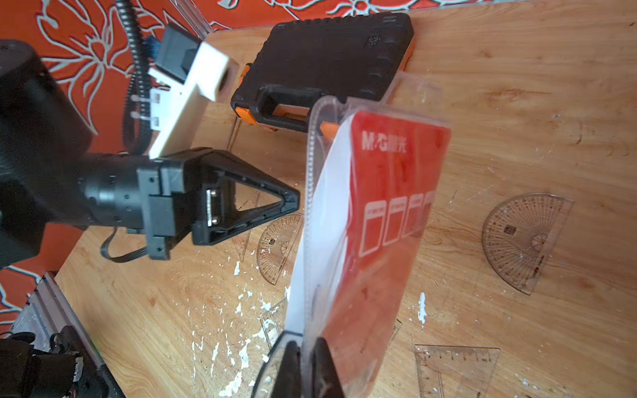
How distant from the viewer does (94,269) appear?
53.1cm

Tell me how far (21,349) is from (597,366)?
2.203 ft

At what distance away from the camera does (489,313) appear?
254 mm

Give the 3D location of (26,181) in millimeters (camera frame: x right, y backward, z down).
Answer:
(-197, -169, -11)

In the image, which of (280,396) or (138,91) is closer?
(280,396)

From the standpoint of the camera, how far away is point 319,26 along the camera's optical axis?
44.6 cm

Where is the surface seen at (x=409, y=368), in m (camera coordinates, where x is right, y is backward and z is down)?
(0.089, -0.260, 0.155)

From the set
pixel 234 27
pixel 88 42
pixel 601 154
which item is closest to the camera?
pixel 601 154

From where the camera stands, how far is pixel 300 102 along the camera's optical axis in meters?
0.409

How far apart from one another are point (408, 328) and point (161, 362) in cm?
35.6

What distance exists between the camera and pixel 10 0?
48.3cm

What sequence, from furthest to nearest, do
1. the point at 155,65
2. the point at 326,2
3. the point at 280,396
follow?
1. the point at 326,2
2. the point at 155,65
3. the point at 280,396

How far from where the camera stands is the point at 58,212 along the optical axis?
189 millimetres

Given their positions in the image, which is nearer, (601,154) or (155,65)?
(155,65)

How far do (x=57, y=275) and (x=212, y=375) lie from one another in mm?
527

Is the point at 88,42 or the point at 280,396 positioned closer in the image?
the point at 280,396

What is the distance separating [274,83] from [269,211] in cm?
28.8

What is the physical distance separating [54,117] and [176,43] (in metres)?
0.094

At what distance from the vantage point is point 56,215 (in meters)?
0.191

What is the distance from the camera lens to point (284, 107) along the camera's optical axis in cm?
43.9

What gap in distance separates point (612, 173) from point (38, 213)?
0.495 m

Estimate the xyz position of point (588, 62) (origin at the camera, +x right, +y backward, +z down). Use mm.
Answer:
(302, -311, -142)

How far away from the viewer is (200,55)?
0.185m
